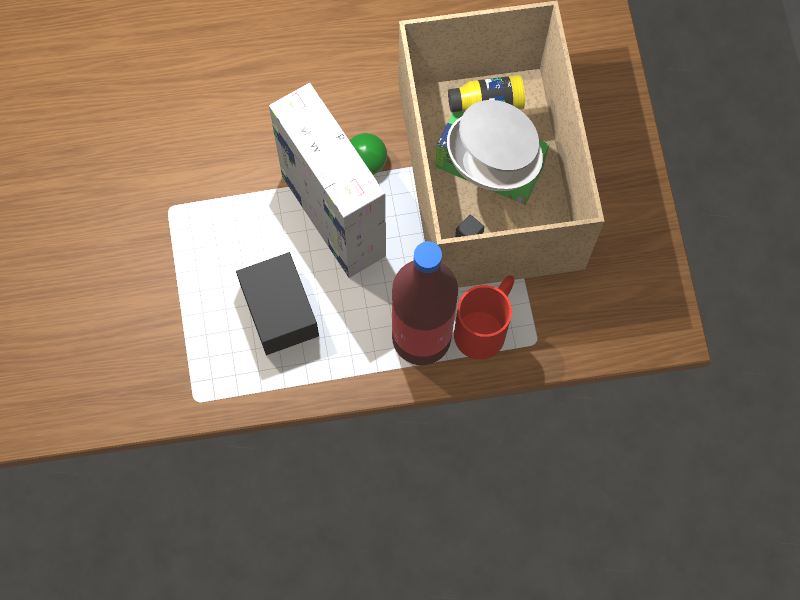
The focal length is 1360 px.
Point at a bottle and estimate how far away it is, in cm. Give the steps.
Location: (488, 91)
Opposite edges: (448, 95), (524, 92)
Apparent size = sqrt((524 - 448)^2 + (95 - 92)^2) = 76 px
Physical size ≈ 9.6 cm
Depth = focal length * physical size / apparent size = 1360 * 9.6 / 76 = 171.8 cm
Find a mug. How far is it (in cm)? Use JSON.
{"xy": [483, 318], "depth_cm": 174.3}
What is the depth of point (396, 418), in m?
2.381
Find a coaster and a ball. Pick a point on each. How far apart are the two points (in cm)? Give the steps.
Coaster: at (499, 135), depth ≈ 169.7 cm
Ball: at (370, 151), depth ≈ 176.0 cm
Offset in the image plane ≈ 16.3 cm
Depth offset = 176.0 - 169.7 = 6.3 cm
Total distance = sqrt(offset in the image plane^2 + depth offset^2) = sqrt(16.3^2 + 6.3^2) = 17.5 cm
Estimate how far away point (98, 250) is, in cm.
177.3
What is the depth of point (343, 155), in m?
1.588
